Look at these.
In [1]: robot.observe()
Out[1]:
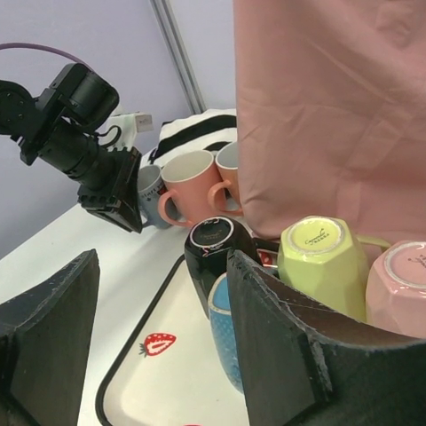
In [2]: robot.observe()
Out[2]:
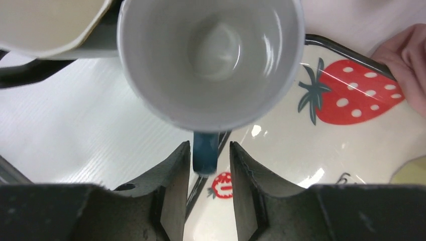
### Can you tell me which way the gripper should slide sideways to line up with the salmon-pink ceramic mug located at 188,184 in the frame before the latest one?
right

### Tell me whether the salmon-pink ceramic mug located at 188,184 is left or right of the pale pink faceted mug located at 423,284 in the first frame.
left

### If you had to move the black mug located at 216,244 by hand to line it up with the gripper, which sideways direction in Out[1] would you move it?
left

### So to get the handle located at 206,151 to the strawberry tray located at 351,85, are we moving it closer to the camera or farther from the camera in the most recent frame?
farther

